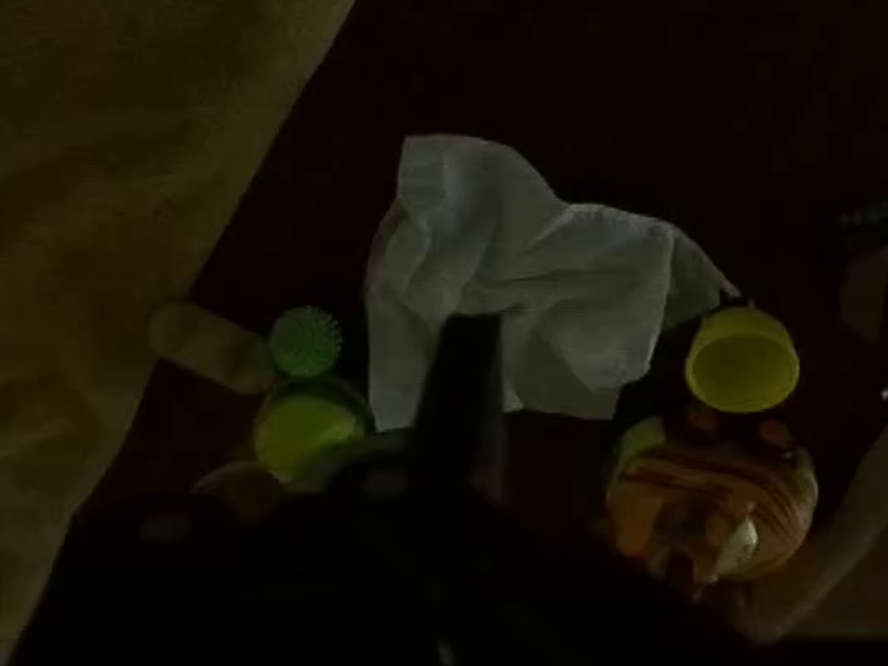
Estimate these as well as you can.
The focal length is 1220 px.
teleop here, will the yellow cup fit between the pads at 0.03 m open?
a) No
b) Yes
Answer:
a
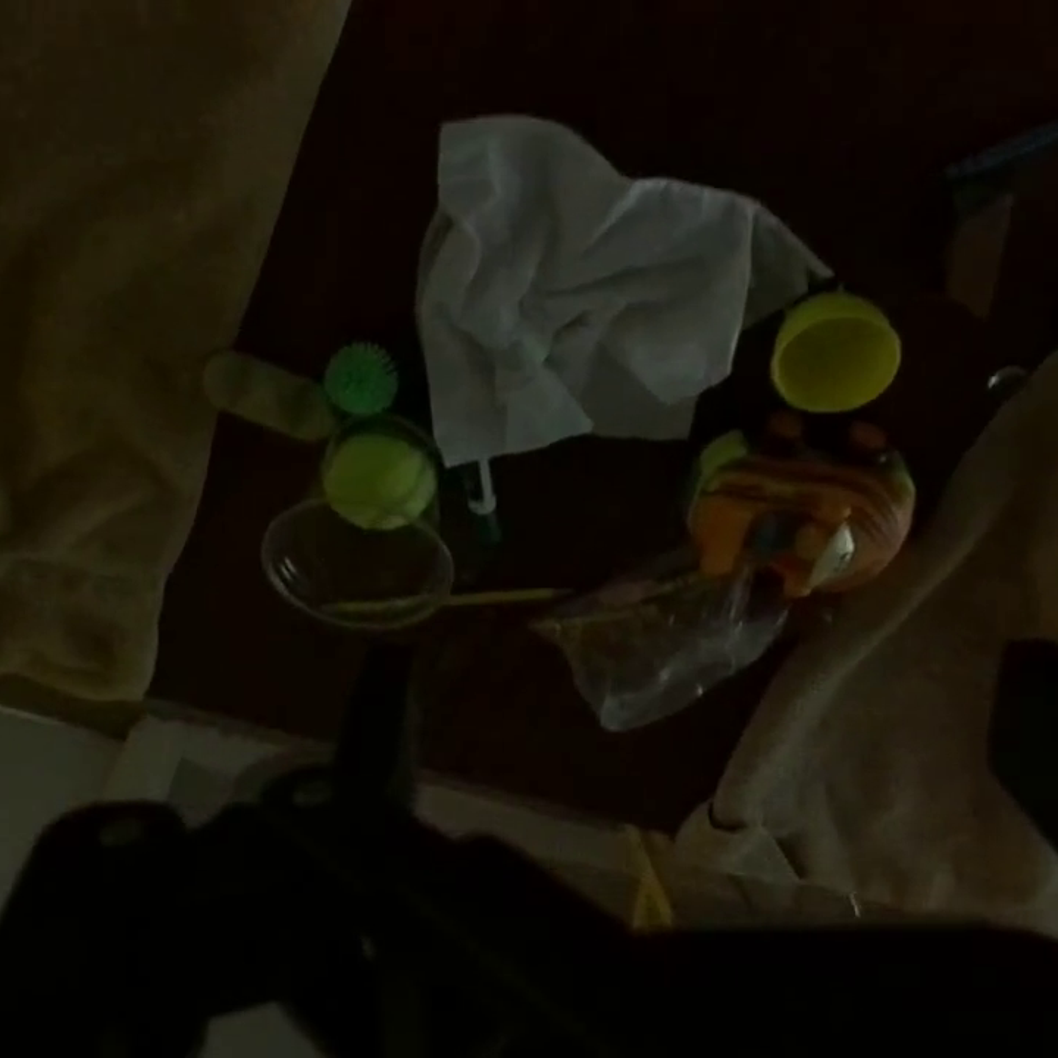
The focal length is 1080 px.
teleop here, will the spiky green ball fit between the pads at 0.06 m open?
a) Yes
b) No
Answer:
a
